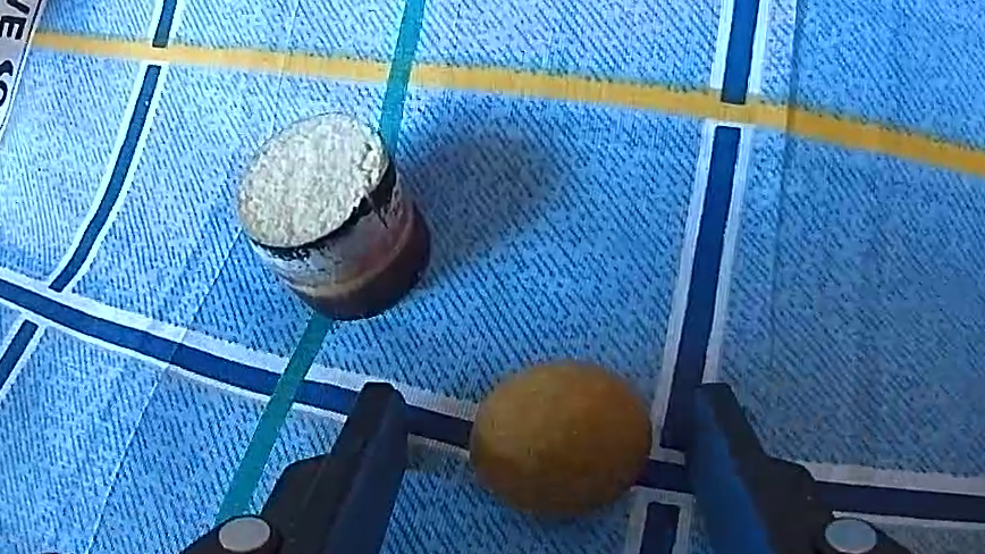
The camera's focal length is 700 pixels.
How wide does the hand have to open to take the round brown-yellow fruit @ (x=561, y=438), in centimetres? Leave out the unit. 2.9
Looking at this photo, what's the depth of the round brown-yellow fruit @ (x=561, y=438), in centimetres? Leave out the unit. 10.7
